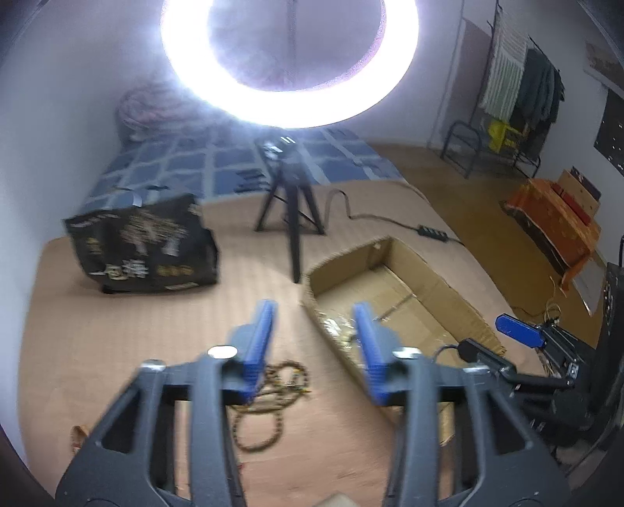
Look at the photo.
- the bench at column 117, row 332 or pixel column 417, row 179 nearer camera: bench at column 117, row 332
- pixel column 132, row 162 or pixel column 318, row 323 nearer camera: pixel column 318, row 323
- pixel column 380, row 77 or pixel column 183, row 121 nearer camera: pixel column 380, row 77
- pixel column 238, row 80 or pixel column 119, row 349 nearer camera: pixel column 238, row 80
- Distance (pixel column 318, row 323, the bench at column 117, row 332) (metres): 0.301
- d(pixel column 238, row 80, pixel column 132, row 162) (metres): 0.736
